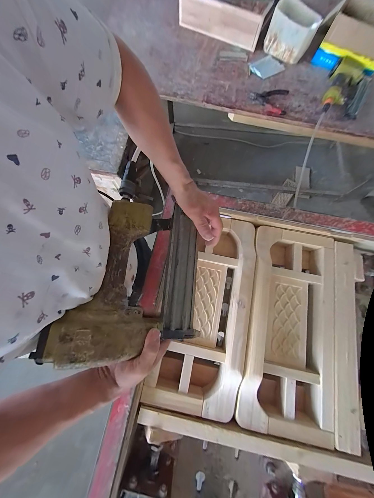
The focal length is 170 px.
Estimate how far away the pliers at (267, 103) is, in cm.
67.8
